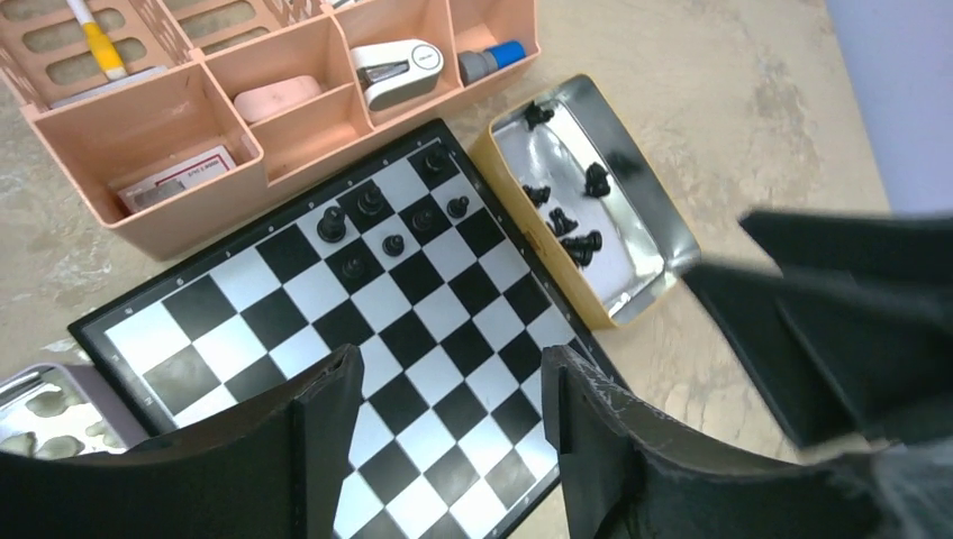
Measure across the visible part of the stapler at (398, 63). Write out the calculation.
Physical size ≈ 4.0 cm
Opposite edges: (391, 41), (410, 98)
Apparent size = √((410 - 391)² + (98 - 41)²) = 60 px
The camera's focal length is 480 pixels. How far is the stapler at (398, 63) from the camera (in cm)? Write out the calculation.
Depth = focal length · physical size / apparent size = 480 · 4.0 / 60 = 32.0 cm
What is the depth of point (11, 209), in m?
0.289
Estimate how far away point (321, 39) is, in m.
0.302
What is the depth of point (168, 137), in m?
0.301
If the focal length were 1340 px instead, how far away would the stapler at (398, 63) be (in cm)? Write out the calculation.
Depth = focal length · physical size / apparent size = 1340 · 4.0 / 60 = 89.3 cm
